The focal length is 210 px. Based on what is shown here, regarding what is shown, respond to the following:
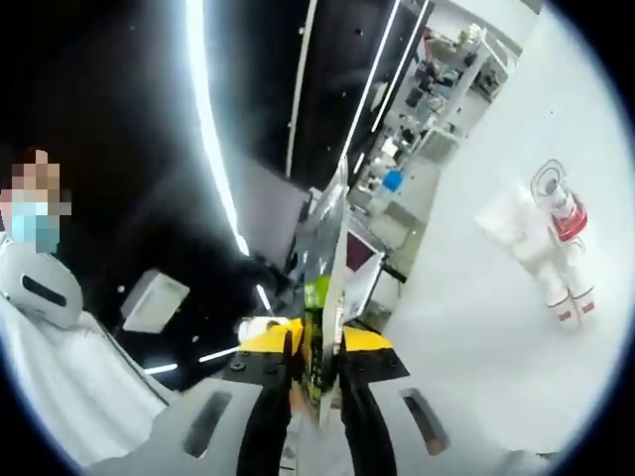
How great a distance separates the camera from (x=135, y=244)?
1749mm

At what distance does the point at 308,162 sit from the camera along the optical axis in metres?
4.15

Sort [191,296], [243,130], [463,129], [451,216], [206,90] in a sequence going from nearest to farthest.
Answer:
[451,216], [206,90], [463,129], [243,130], [191,296]

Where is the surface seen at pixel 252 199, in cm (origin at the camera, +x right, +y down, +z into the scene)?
(-24.9, -15.9, 81.5)

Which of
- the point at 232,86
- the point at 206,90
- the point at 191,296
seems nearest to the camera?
the point at 206,90

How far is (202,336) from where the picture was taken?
3.89m

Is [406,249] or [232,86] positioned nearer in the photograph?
[232,86]

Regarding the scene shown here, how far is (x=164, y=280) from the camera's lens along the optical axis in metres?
2.01

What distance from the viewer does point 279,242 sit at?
36.41 inches

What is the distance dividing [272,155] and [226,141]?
102.7cm

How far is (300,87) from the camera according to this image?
97.65 inches

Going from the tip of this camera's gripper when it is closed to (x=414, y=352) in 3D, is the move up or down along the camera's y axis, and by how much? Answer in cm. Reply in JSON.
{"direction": "down", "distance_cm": 19.9}

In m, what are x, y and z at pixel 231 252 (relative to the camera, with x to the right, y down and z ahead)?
(-1.404, 0.225, 3.394)

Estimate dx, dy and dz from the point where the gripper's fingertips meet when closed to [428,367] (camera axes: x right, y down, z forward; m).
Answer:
(0.206, 0.190, 0.176)

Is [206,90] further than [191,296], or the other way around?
[191,296]

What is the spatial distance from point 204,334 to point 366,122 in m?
5.99

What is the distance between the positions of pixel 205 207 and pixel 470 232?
277.8cm

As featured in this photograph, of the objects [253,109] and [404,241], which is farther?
[404,241]

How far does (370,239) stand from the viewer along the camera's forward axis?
0.75 meters

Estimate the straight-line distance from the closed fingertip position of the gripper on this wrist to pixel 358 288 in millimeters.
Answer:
634

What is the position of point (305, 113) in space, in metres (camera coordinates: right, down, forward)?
(-0.158, -2.158, 3.161)

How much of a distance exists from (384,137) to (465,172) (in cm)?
402.4

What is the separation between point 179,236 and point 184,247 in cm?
22.3

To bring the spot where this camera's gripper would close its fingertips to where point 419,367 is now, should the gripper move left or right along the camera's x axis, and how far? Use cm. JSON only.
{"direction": "right", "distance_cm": 20.0}

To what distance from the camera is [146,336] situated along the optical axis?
2.36 metres

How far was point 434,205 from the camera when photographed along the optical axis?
88.0cm

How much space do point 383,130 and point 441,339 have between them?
15.316 ft
